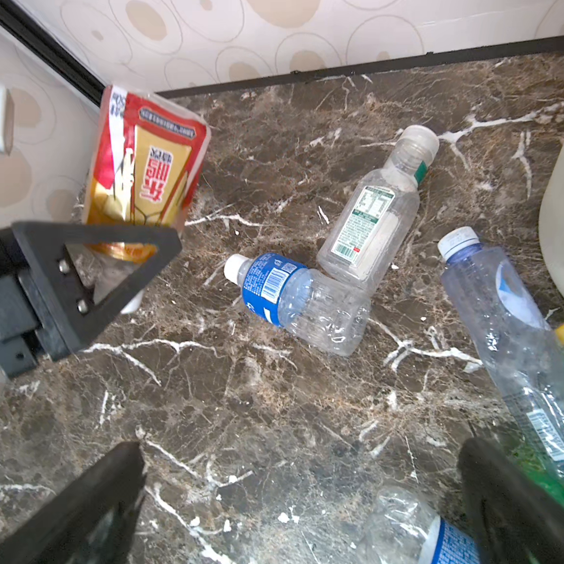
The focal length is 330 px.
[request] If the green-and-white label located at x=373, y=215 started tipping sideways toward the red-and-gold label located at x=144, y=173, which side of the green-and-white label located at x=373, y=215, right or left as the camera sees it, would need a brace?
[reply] left
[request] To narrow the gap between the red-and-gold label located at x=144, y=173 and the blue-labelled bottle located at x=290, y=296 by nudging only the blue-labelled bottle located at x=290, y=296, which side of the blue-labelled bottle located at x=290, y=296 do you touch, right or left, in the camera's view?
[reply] right
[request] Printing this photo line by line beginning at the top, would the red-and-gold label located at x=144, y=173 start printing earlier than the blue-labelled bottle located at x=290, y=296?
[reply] yes
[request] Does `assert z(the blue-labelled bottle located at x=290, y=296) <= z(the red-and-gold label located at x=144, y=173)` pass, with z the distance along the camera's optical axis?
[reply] no
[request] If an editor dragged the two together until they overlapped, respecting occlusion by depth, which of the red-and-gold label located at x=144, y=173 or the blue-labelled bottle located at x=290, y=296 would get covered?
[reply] the blue-labelled bottle
